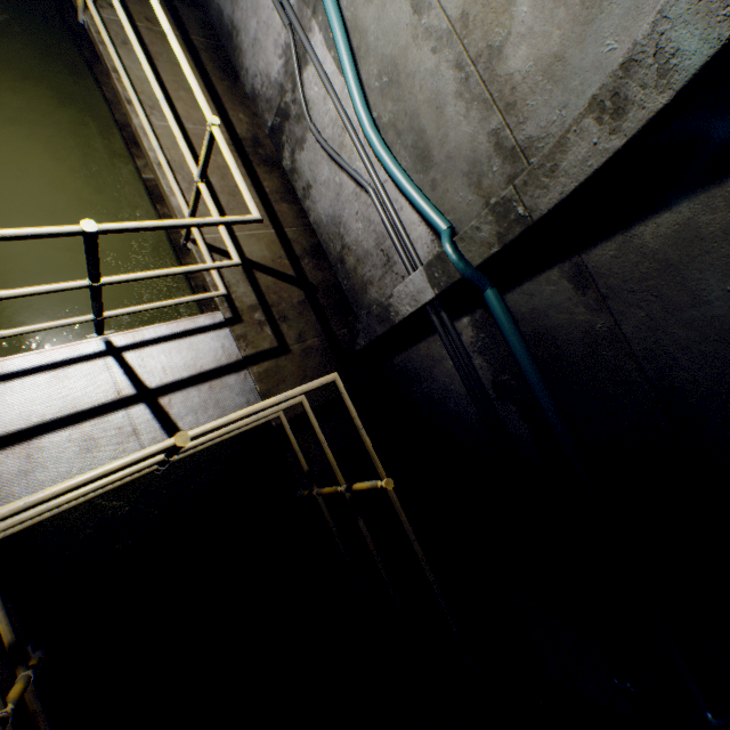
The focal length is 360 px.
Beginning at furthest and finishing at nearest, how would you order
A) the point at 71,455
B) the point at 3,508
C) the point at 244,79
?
the point at 244,79, the point at 71,455, the point at 3,508

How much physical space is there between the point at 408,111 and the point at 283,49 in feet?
6.09

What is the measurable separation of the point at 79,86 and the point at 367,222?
12.4 ft

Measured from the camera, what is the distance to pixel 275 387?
10.8 feet

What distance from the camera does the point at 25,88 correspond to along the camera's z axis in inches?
155

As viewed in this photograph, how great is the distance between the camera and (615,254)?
2008mm

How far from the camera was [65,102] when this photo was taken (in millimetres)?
4133

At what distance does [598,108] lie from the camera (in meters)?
1.57

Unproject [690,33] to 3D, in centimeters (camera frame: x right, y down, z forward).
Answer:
(104, -105, 116)

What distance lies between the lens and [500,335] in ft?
9.28

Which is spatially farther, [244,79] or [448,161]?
[244,79]

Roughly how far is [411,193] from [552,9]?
1263 millimetres

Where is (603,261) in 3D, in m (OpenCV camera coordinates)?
(1.36, -0.59, 2.08)

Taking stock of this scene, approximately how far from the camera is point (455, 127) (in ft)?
8.36

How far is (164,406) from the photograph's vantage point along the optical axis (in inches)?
109

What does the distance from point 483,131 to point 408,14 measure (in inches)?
40.4

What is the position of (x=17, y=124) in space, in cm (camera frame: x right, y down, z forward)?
(-360, -249, 379)

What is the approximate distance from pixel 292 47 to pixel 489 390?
3641 mm

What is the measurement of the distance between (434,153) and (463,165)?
30 cm

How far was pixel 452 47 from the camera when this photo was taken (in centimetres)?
236

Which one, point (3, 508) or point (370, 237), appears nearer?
point (3, 508)

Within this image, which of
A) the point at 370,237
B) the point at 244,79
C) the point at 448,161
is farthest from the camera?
the point at 244,79

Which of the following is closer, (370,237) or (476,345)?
(476,345)
